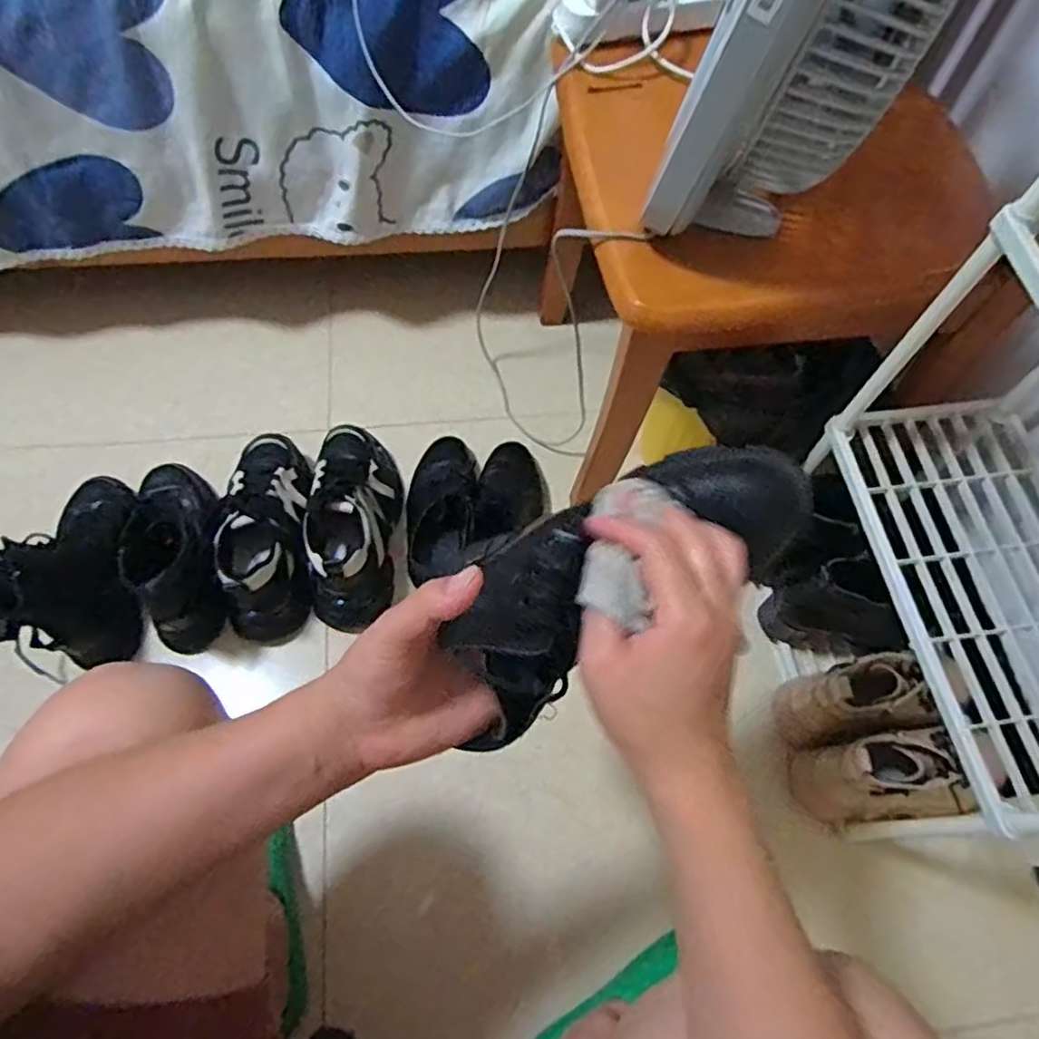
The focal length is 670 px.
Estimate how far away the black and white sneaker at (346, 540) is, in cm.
85.6
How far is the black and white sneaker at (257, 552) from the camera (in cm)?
84.2
